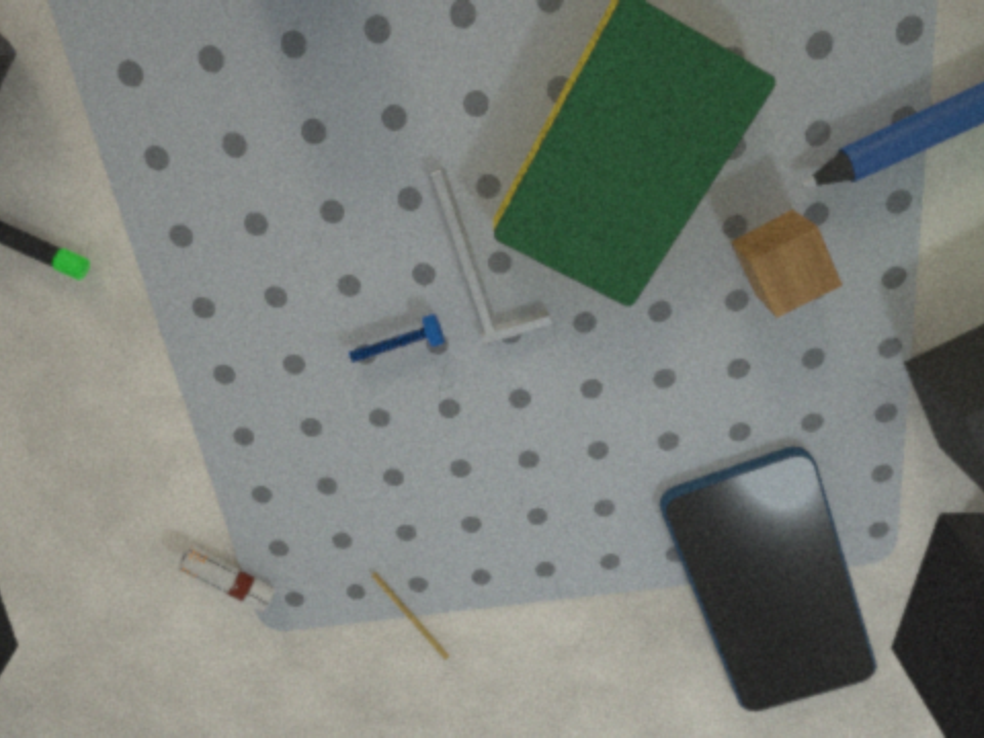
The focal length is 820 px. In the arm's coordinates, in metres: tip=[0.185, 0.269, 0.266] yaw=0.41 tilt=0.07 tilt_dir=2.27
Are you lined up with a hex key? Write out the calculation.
Hex key: at (472, 269)
Going straight down, the gripper lands at: (467, 152)
Offset right in the image: about 0.004 m
Offset up in the image: about -0.050 m
Image right, in the arm's axes = (cos(yaw), sin(yaw)) = (cos(0.41), sin(0.41)) = (0.917, 0.399)
Image up, in the arm's axes = (-sin(yaw), cos(yaw)) = (-0.399, 0.917)
Move = offset right * image right + offset up * image up = 0.004 * (0.917, 0.399) + (-0.050) * (-0.399, 0.917) = (0.024, -0.044) m
New position = tip + move = (0.185, 0.269) + (0.024, -0.044) = (0.209, 0.225) m
Distance to move = sqrt(0.024^2 + (-0.044)^2) = 0.050 m
Lined up (within 0.02 m)? 0.050 >= 0.02, so no
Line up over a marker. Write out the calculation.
Marker: at (948, 119)
Going straight down, the gripper lands at: (467, 152)
Offset right in the image: about 0.189 m
Offset up in the image: about 0.017 m
Image right, in the arm's axes = (cos(yaw), sin(yaw)) = (cos(0.41), sin(0.41)) = (0.917, 0.399)
Image up, in the arm's axes = (-sin(yaw), cos(yaw)) = (-0.399, 0.917)
Move = offset right * image right + offset up * image up = 0.189 * (0.917, 0.399) + 0.017 * (-0.399, 0.917) = (0.167, 0.091) m
New position = tip + move = (0.185, 0.269) + (0.167, 0.091) = (0.352, 0.360) m
Distance to move = sqrt(0.167^2 + 0.091^2) = 0.190 m
Already lined up (within 0.02 m)? 0.190 >= 0.02, so no
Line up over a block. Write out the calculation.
Block: at (786, 263)
Going straight down, the gripper lands at: (467, 152)
Offset right in the image: about 0.131 m
Offset up in the image: about -0.038 m
Image right, in the arm's axes = (cos(yaw), sin(yaw)) = (cos(0.41), sin(0.41)) = (0.917, 0.399)
Image up, in the arm's axes = (-sin(yaw), cos(yaw)) = (-0.399, 0.917)
Move = offset right * image right + offset up * image up = 0.131 * (0.917, 0.399) + (-0.038) * (-0.399, 0.917) = (0.135, 0.017) m
New position = tip + move = (0.185, 0.269) + (0.135, 0.017) = (0.320, 0.286) m
Distance to move = sqrt(0.135^2 + 0.017^2) = 0.136 m
Already lined up (within 0.02 m)? 0.136 >= 0.02, so no
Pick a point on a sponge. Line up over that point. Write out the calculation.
Sponge: at (630, 150)
Going straight down, the gripper lands at: (467, 152)
Offset right in the image: about 0.064 m
Offset up in the image: about 0.006 m
Image right, in the arm's axes = (cos(yaw), sin(yaw)) = (cos(0.41), sin(0.41)) = (0.917, 0.399)
Image up, in the arm's axes = (-sin(yaw), cos(yaw)) = (-0.399, 0.917)
Move = offset right * image right + offset up * image up = 0.064 * (0.917, 0.399) + 0.006 * (-0.399, 0.917) = (0.056, 0.031) m
New position = tip + move = (0.185, 0.269) + (0.056, 0.031) = (0.241, 0.300) m
Distance to move = sqrt(0.056^2 + 0.031^2) = 0.064 m
Already lined up (within 0.02 m)? 0.064 >= 0.02, so no
